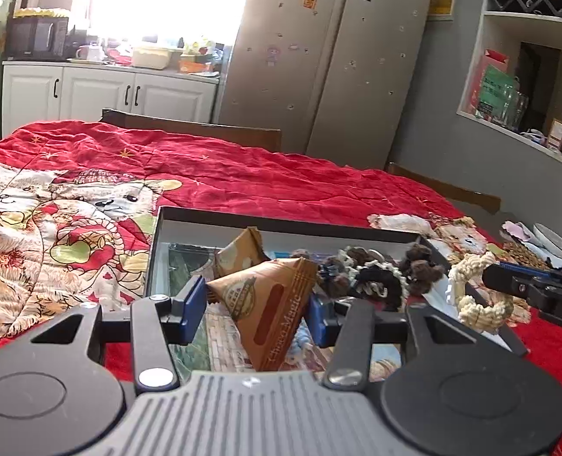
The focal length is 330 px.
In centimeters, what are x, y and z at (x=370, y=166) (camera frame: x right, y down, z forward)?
(47.8, -32.0, 165.2)

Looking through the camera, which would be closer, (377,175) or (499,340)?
(499,340)

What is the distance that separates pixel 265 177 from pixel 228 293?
1.332ft

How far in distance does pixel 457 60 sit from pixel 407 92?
334 millimetres

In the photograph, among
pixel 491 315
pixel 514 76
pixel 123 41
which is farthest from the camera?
pixel 123 41

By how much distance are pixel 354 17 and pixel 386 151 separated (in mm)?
717

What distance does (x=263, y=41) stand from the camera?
4.061ft

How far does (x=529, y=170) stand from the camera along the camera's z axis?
910mm

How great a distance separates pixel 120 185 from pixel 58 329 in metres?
0.343

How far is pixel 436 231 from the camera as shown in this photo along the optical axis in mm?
529

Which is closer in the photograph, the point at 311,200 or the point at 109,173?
the point at 109,173

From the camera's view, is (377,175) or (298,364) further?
(377,175)

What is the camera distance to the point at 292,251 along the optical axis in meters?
0.341

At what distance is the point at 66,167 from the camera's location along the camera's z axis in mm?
371

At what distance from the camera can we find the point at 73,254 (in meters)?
0.251

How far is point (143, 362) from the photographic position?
6.5cm

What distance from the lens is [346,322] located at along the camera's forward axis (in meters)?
0.091

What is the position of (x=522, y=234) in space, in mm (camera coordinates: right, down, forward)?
(652, 32, 695)

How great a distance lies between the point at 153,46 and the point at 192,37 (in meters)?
0.329

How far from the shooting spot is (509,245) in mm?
609

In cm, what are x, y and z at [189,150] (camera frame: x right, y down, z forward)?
(-15.9, -13.4, 53.7)

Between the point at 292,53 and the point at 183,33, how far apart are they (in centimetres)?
94.2

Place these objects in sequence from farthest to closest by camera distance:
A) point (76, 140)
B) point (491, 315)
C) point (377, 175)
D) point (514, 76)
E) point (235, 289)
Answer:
1. point (514, 76)
2. point (377, 175)
3. point (76, 140)
4. point (491, 315)
5. point (235, 289)
